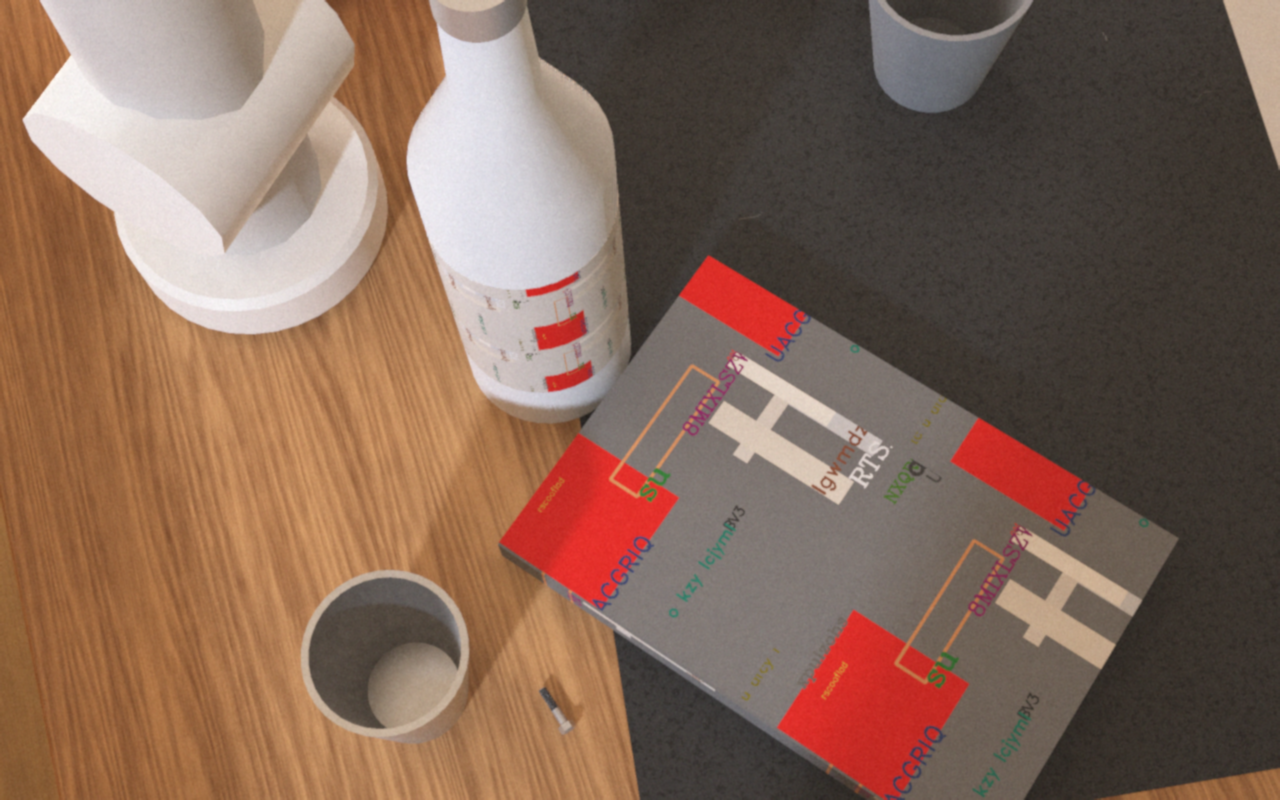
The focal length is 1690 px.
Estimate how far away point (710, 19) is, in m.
0.85
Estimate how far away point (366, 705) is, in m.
0.73
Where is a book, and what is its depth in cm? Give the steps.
Location: (838, 550)
Edges: (594, 411), (1080, 703)
Apparent size = √((1080 − 594)² + (703 − 411)²) = 567 px
True size ≈ 24.4 cm
Depth = focal length × true size ÷ apparent size = 1690 × 24.4 ÷ 567 = 72.7 cm
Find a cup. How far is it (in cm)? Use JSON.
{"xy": [388, 657], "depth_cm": 74.0}
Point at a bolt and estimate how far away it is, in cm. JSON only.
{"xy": [557, 712], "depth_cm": 72.9}
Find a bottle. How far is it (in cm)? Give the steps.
Location: (522, 216)
Edges: (422, 218), (618, 200)
Apparent size = √((618 − 422)² + (218 − 200)²) = 197 px
True size ≈ 7.3 cm
Depth = focal length × true size ÷ apparent size = 1690 × 7.3 ÷ 197 = 62.6 cm
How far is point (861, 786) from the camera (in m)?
0.70
